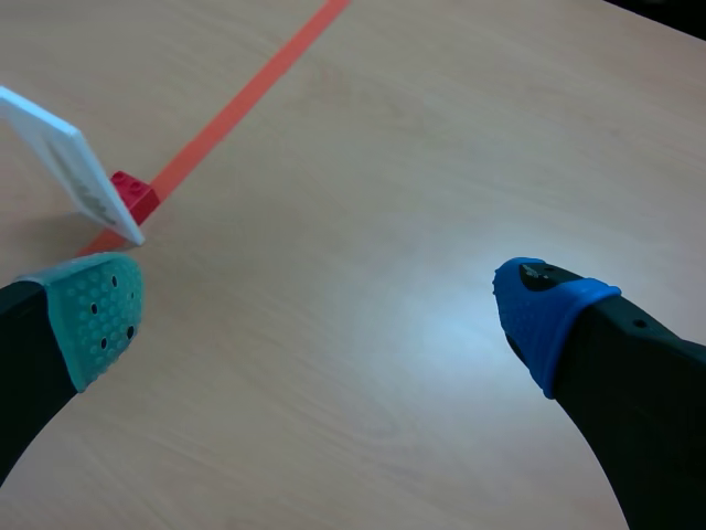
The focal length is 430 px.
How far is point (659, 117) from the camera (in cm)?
41.7
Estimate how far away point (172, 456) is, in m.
0.264
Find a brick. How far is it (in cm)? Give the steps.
Location: (134, 197)
Endpoints: (123, 171), (150, 214)
Size in pixels = sqrt((150 - 123)**2 + (214 - 171)**2) = 51 px
Physical size ~ 3.7 cm
Depth = focal length * physical size / size in pixels = 430 * 3.7 / 51 = 31.2 cm
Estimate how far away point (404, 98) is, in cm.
40.1
